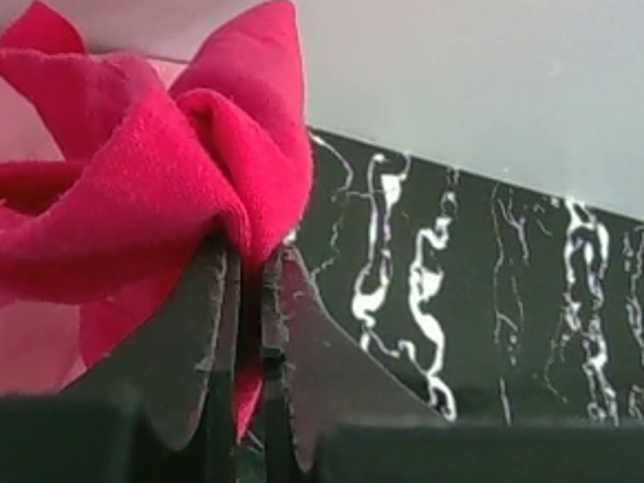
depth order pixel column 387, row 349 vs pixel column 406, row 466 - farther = pixel column 387, row 349
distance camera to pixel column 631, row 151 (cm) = 52
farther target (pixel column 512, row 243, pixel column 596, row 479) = pixel column 512, row 243
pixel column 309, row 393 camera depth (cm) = 8
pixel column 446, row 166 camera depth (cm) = 56
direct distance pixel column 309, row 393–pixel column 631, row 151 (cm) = 48
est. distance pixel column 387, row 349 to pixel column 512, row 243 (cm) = 12
